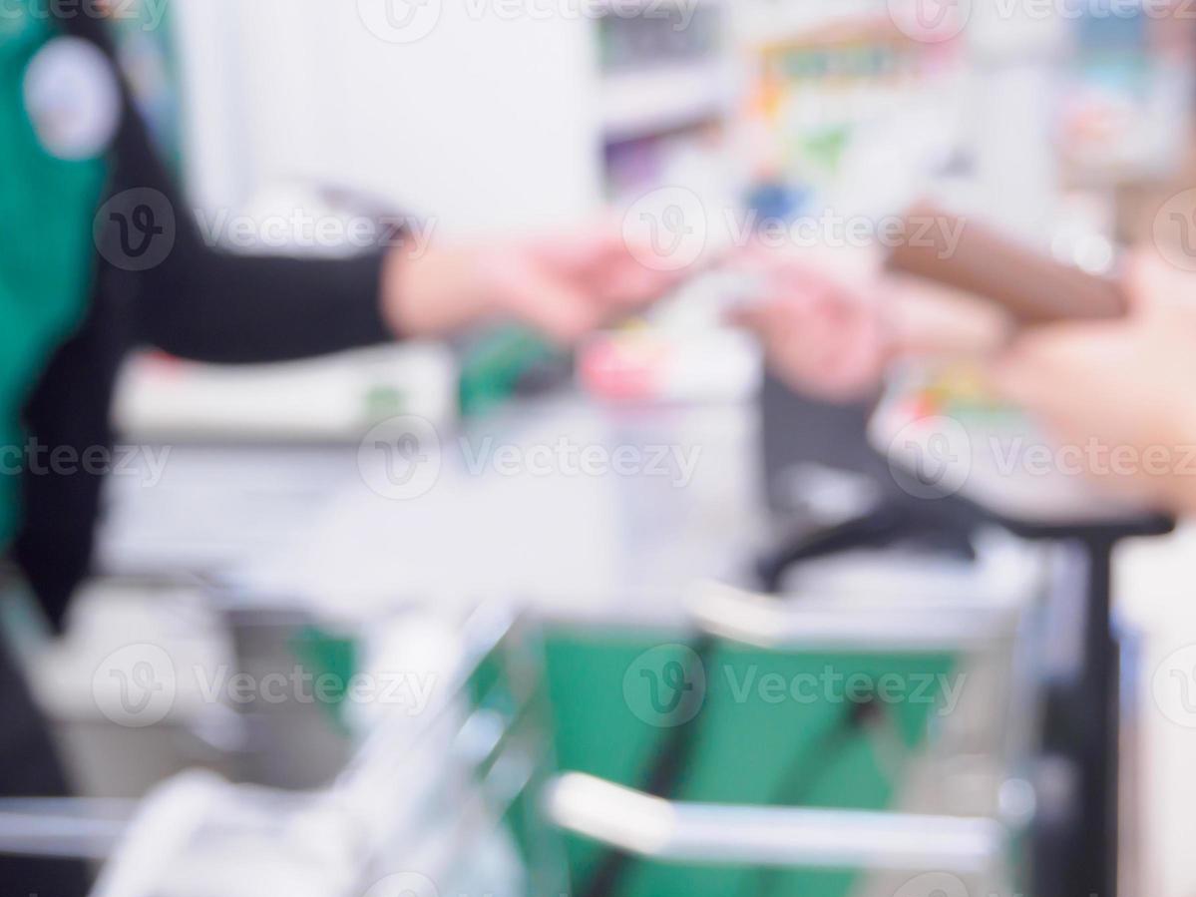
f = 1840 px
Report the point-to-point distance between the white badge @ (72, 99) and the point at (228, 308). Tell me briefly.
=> Straight line: 0.23 meters.
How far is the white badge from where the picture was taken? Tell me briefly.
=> Maybe 1.12 meters.
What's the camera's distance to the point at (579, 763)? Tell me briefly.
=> Somewhere near 1.33 meters.
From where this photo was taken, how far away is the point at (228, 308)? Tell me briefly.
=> About 1.32 meters.
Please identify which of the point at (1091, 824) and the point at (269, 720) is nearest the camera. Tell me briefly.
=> The point at (1091, 824) sits closer.
